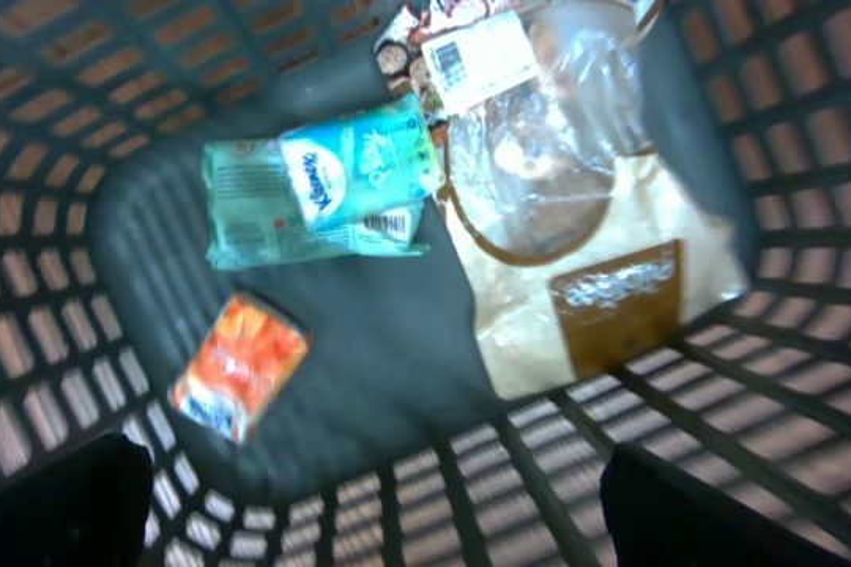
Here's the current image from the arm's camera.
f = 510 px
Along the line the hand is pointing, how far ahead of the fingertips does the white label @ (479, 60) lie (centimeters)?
21.7 centimeters
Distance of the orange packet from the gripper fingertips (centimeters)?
20.4 centimeters
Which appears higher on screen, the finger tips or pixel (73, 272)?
Pixel (73, 272)
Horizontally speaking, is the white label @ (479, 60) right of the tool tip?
Yes
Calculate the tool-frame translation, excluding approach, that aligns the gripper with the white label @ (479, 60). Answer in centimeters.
Right by 5.7 centimeters and up by 6.0 centimeters
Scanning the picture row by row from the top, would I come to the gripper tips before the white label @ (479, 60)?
No
